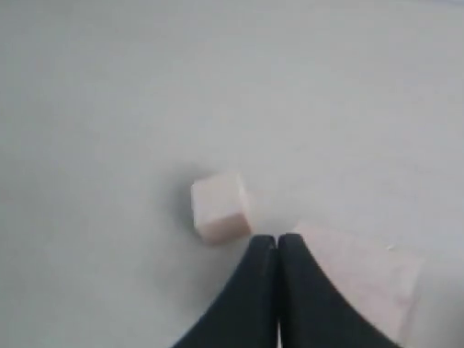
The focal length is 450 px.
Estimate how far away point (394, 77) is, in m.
0.45
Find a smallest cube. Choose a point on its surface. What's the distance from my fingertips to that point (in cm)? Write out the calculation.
Where the fingertips would meet: at (275, 270), depth ≈ 12.0 cm
Smallest cube: at (220, 206), depth ≈ 36.0 cm
Ahead = object depth - fingertip depth = 36.0 - 12.0 = 24.0 cm
Right of the fingertips ≈ -4.0 cm
Down from the fingertips ≈ 1.7 cm
Distance = √(ahead² + right² + down²) = √(24.0² + (-4.0)² + 1.7²) = 24.4 cm
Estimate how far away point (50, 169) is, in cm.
48.3
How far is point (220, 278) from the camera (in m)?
0.37
